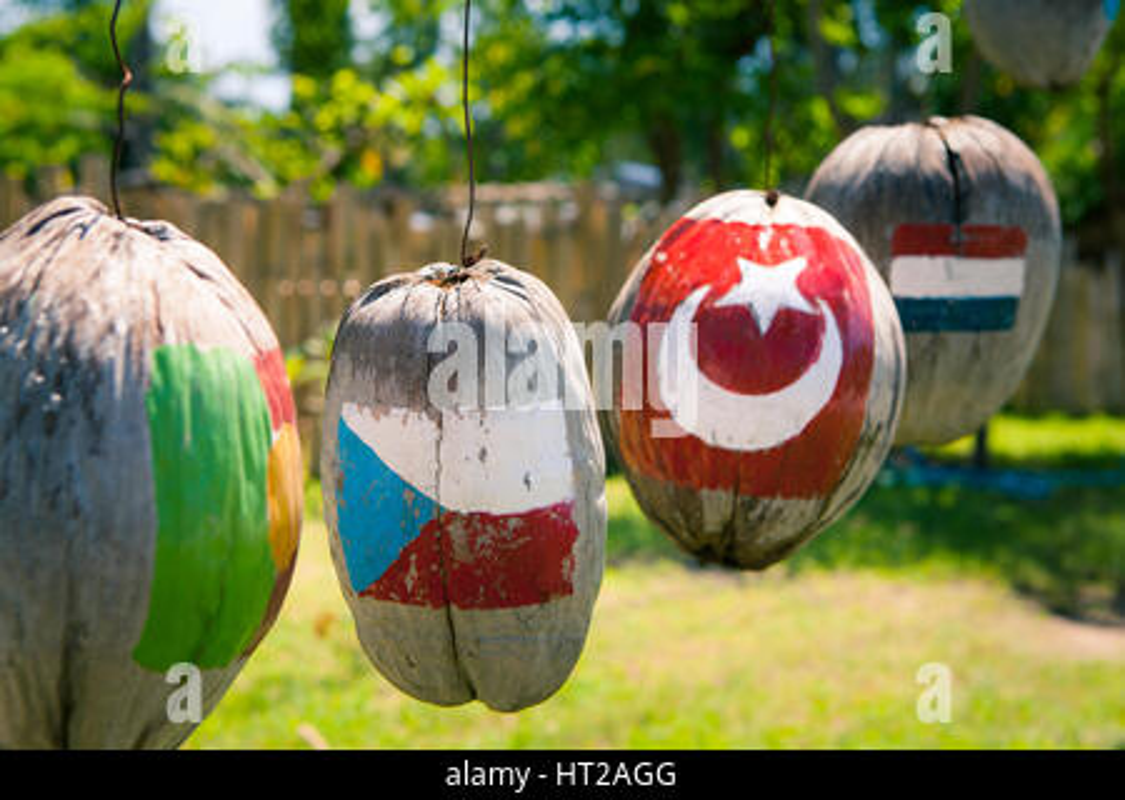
Can the hand, opened 30 centimeters, get around the hanging coconut at (466, 486)?
Answer:
Yes.
Estimate the camera's range to the hanging coconut at (466, 486). Reply in plain English.
Answer:
In this image, the depth of the hanging coconut at (466, 486) is roughly 94.6 centimeters.
Whats the length of the hanging coconut at (466, 486)
Reply in plain English.
Answer:
The overall length of the hanging coconut at (466, 486) works out to 24.5 centimeters.
